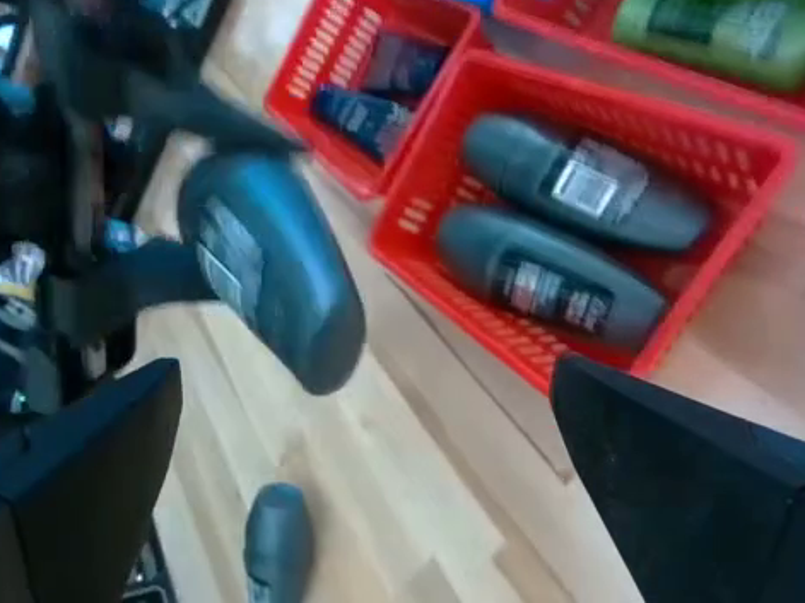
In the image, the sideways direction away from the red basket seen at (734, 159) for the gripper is left.
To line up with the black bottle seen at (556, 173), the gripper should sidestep right.
